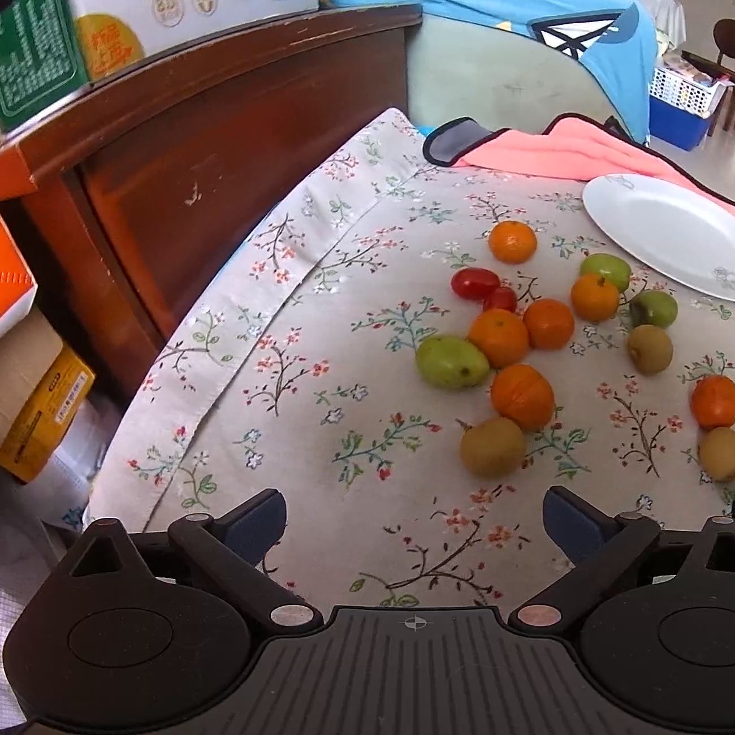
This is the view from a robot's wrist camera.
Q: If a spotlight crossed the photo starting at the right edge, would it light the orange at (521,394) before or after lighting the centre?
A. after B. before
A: B
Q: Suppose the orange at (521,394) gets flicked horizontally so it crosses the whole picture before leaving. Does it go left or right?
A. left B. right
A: A
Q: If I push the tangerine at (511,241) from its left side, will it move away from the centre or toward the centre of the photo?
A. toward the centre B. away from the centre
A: B
